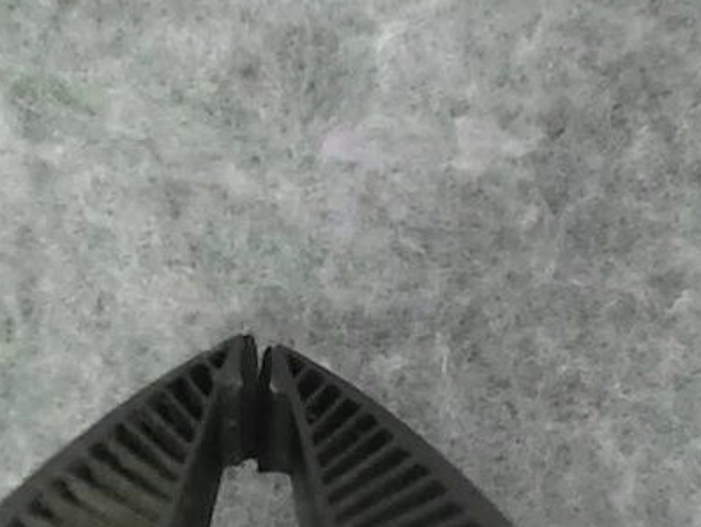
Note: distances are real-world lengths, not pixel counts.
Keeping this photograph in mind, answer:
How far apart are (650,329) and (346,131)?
0.214 feet

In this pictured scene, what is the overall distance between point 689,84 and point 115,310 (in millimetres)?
112

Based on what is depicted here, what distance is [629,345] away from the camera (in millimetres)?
146

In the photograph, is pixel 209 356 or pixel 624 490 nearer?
pixel 209 356

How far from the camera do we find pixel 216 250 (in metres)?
0.135

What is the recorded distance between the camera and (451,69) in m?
0.144

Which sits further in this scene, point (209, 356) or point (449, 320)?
point (449, 320)

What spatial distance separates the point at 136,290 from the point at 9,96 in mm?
39

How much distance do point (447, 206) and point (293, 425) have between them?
0.170 feet

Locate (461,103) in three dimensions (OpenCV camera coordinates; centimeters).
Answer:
(2.0, -2.9, 14.4)

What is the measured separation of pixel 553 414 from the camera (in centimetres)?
14.3

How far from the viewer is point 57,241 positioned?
0.131 meters

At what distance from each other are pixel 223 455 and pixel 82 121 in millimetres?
61

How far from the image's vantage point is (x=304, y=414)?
11.1 centimetres

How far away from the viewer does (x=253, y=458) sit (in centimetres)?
12.4

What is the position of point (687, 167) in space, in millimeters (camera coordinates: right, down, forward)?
(62, -18, 150)

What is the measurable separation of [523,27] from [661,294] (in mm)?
55

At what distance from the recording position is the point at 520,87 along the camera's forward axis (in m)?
0.146

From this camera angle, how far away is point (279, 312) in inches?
5.37

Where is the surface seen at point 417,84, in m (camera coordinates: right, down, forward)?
(0.012, -0.032, 0.143)
